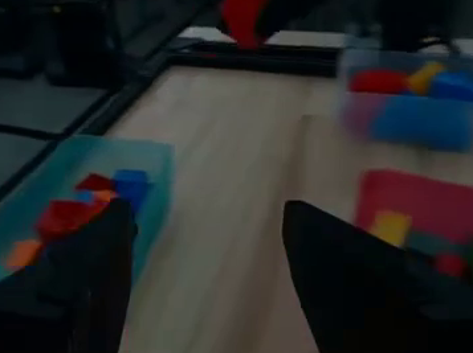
does the yellow block at (392, 224) fall within 40 cm of gripper tips
(A) Yes
(B) No
=> (A) Yes
How far would my fingertips travel in a straight line to get to the orange block at (28, 247)?
(A) 16.6 cm
(B) 31.7 cm
(C) 60.4 cm
=> (B) 31.7 cm
